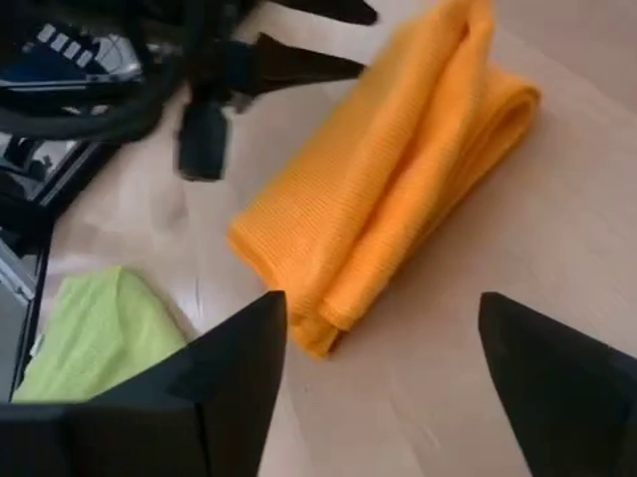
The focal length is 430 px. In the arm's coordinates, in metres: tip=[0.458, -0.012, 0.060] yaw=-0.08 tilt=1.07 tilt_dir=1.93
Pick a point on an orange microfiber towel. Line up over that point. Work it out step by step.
Orange microfiber towel: pixel (430, 119)
Spot straight below the gripper: (496, 369)
Offset right in the image ~ 0.004 m
Offset up in the image ~ 0.091 m
Image right, in the arm's axes = (cos(yaw), sin(yaw)) = (cos(-0.08), sin(-0.08)) = (0.997, -0.080)
Image up, in the arm's axes = (-sin(yaw), cos(yaw)) = (0.080, 0.997)
Move = offset right * image right + offset up * image up = 0.004 * (0.997, -0.080) + 0.091 * (0.080, 0.997) = (0.011, 0.090) m
Target = tip + move = (0.458, -0.012) + (0.011, 0.090) = (0.469, 0.078) m
Length of the move = sqrt(0.011**2 + 0.090**2) = 0.091 m
Lined up to begin with (within 0.02 m)? 0.091 >= 0.02, so no
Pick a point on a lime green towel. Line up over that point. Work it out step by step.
Lime green towel: pixel (112, 331)
Spot straight below the gripper: (496, 369)
Offset right in the image ~ -0.266 m
Offset up in the image ~ 0.065 m
Image right, in the arm's axes = (cos(yaw), sin(yaw)) = (cos(-0.08), sin(-0.08)) = (0.997, -0.080)
Image up, in the arm's axes = (-sin(yaw), cos(yaw)) = (0.080, 0.997)
Move = offset right * image right + offset up * image up = -0.266 * (0.997, -0.080) + 0.065 * (0.080, 0.997) = (-0.260, 0.086) m
Target = tip + move = (0.458, -0.012) + (-0.260, 0.086) = (0.198, 0.074) m
Length of the move = sqrt((-0.260)**2 + 0.086**2) = 0.274 m
Lined up to begin with (within 0.02 m)? 0.274 >= 0.02, so no
